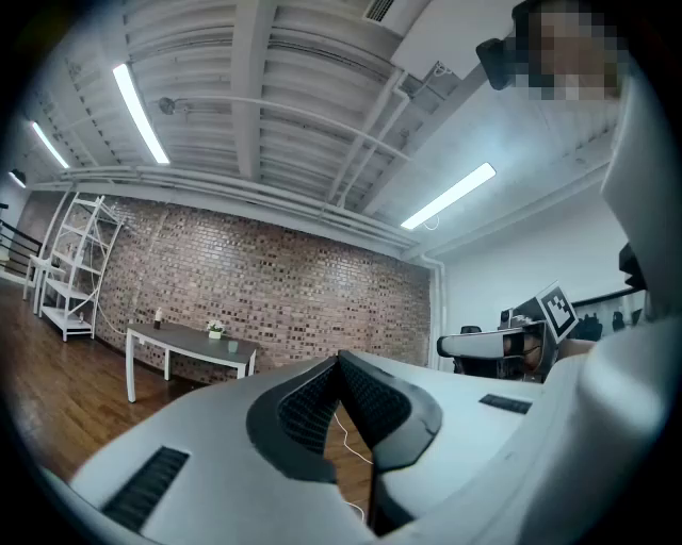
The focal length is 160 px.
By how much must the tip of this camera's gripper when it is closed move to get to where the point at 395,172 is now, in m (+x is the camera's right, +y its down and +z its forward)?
(0.584, -1.109, 1.403)

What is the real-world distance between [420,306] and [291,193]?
2.897m

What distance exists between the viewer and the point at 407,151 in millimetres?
1360

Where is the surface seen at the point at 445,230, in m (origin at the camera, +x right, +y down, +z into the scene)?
(1.630, -0.636, 2.190)

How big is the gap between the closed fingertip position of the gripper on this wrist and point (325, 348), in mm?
2189

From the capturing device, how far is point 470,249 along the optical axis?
7.389 feet

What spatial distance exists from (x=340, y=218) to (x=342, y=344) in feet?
5.803

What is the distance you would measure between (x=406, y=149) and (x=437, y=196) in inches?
23.86

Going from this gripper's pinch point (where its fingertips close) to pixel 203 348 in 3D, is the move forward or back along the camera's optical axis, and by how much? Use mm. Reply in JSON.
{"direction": "forward", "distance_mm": 897}

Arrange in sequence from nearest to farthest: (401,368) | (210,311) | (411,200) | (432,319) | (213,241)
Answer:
(401,368) < (210,311) < (213,241) < (411,200) < (432,319)

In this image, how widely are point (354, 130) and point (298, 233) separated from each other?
1.550 metres

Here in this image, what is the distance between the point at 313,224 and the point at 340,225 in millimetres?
421

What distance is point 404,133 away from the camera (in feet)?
4.236

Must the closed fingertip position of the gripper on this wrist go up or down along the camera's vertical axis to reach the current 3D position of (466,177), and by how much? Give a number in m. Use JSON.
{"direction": "up", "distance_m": 0.848}

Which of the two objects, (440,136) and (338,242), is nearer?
(440,136)

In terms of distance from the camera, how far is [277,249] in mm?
2116

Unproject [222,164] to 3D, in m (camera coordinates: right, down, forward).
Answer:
(-1.659, -1.509, 1.708)

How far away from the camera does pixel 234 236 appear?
6.308 feet

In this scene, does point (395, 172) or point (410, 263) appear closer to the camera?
point (395, 172)

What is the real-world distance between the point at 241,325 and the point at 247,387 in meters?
2.118

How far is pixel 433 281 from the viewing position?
310.1cm

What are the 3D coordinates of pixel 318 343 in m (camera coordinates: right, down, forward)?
(-0.297, 0.962, 2.031)

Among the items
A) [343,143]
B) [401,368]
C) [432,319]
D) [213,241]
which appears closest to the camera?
[401,368]

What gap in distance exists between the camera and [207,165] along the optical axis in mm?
1671

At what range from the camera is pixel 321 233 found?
95.19 inches

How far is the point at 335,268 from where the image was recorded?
2379 mm

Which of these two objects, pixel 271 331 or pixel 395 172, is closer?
pixel 395 172
